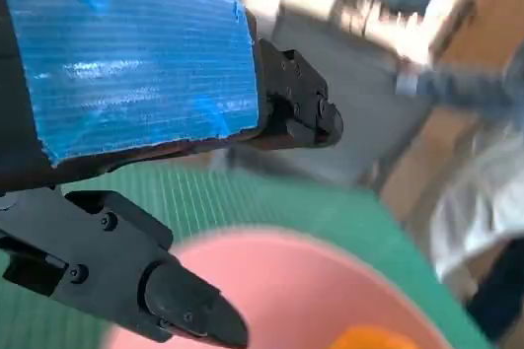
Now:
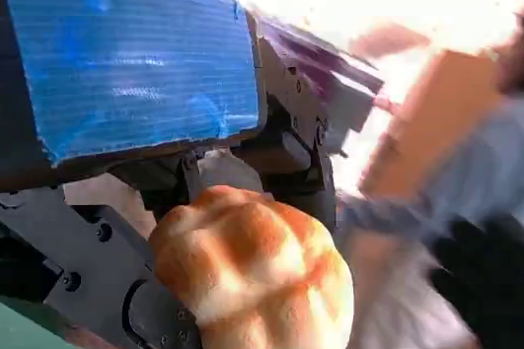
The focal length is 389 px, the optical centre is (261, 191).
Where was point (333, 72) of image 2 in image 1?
out of view
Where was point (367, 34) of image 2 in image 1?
out of view
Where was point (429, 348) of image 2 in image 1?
[499, 230]
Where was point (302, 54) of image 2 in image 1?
out of view
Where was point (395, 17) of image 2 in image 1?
out of view
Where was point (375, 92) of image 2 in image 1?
out of view
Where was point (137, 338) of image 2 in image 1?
on the gripper
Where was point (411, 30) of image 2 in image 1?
out of view
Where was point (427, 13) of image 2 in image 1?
out of view
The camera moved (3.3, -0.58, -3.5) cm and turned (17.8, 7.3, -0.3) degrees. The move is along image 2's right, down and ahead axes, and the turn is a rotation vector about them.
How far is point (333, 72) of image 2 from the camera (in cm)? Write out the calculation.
Same point in image 1: out of view, so can't triangulate
Depth ≈ 123.8 cm
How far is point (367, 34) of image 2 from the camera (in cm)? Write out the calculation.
Same point in image 1: out of view, so can't triangulate
Depth ≈ 363.5 cm
